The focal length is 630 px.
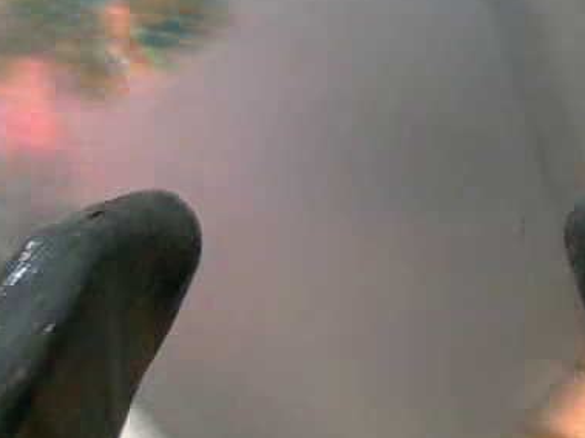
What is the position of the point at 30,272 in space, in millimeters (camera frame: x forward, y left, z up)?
(71, 28, -6)

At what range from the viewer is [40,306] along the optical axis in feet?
0.21

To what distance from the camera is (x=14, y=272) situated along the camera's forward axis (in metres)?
0.07

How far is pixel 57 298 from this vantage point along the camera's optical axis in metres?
0.07

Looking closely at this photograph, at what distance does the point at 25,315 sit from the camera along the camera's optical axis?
6.4 cm

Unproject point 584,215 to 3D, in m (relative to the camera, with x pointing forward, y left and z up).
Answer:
(0.097, -0.046, 0.001)

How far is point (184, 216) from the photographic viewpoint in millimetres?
106

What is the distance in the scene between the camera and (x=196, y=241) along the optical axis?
109 millimetres

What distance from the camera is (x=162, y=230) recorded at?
9.4 cm

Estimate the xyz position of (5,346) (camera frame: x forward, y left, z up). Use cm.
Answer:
(6.1, 2.7, -1.2)

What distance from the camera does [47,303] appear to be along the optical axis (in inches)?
2.58

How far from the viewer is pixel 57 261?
0.07 m
